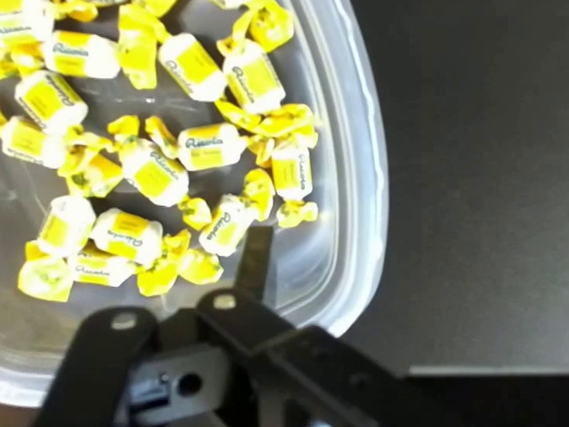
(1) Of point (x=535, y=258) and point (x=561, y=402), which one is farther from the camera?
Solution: point (x=535, y=258)
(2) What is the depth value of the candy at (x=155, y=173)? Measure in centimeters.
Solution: 24.6 cm
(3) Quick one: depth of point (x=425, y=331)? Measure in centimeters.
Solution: 27.3 cm
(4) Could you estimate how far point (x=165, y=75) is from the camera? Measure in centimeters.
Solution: 23.6 cm
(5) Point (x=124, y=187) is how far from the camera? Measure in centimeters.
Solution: 25.7 cm
